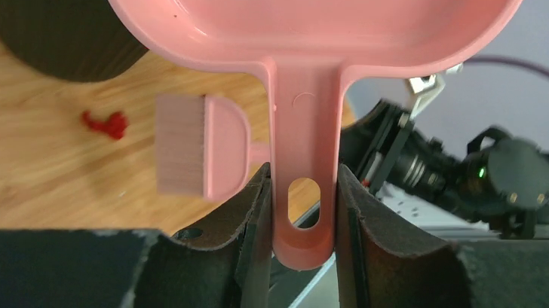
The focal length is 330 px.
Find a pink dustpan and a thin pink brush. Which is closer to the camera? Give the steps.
Pink dustpan: pixel (312, 17), depth ≈ 12.8 cm
Thin pink brush: pixel (207, 151), depth ≈ 36.2 cm
Depths: 12.8 < 36.2
Closer: pink dustpan
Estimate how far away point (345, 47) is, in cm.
12.6
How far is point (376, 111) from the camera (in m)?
0.319
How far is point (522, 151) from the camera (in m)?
0.259
